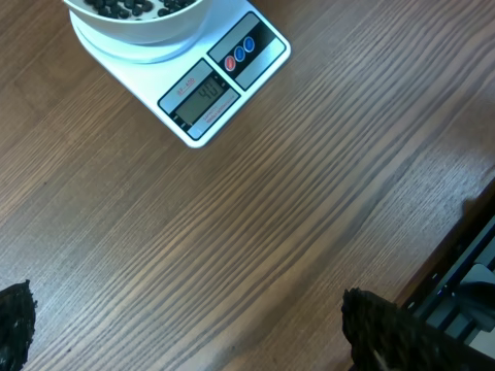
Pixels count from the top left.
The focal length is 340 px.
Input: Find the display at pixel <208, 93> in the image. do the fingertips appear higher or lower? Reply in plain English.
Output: In the image, the fingertips appear lower than the display at pixel <208, 93>.
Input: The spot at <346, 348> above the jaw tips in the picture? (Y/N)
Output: N.
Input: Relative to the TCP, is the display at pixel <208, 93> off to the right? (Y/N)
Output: Y
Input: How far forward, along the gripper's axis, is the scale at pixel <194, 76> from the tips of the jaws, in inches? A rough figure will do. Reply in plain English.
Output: The approach depth from the fingertips to the scale at pixel <194, 76> is about 11 in.
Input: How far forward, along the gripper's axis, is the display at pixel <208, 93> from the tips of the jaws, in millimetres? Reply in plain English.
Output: The forward distance from the fingertips along the gripper's axis to the display at pixel <208, 93> is 265 mm.
